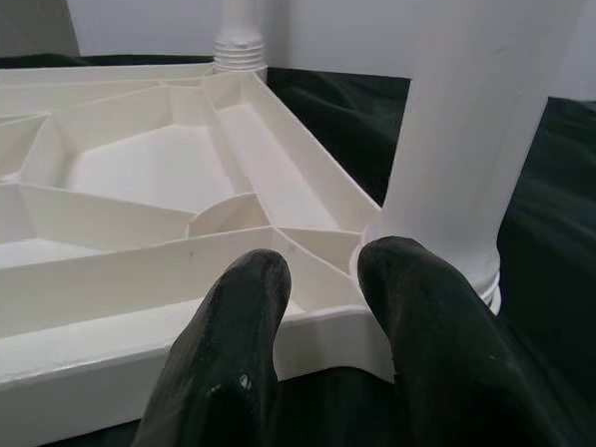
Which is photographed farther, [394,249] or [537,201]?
[537,201]

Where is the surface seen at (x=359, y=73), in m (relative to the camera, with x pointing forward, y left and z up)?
(0.458, -0.071, 0.172)

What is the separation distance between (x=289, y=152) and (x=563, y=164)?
0.759 feet

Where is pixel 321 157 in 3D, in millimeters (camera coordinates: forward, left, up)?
(242, -14, 40)

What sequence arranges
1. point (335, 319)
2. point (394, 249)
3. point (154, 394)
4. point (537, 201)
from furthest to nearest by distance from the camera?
point (537, 201)
point (335, 319)
point (394, 249)
point (154, 394)

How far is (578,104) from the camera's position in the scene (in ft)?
1.47

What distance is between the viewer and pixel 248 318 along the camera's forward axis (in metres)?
0.07

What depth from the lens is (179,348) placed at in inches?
2.54

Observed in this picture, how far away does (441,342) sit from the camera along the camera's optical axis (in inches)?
2.48

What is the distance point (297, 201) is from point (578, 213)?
179 mm

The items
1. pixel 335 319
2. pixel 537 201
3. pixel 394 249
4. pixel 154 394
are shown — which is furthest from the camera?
pixel 537 201

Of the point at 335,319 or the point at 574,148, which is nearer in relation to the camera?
the point at 335,319

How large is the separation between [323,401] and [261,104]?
0.965 feet

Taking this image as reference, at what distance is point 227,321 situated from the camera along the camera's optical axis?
0.07 meters

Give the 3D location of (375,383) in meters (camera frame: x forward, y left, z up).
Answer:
(0.137, -0.026, -0.054)

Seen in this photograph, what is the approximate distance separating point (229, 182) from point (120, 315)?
0.409 ft

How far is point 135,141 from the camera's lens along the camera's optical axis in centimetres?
31.7

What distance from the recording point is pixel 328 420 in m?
0.13

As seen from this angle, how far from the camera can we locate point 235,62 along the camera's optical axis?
41.0 cm

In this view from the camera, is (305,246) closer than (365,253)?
No

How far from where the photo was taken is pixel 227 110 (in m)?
0.39

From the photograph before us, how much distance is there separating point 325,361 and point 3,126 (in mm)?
252
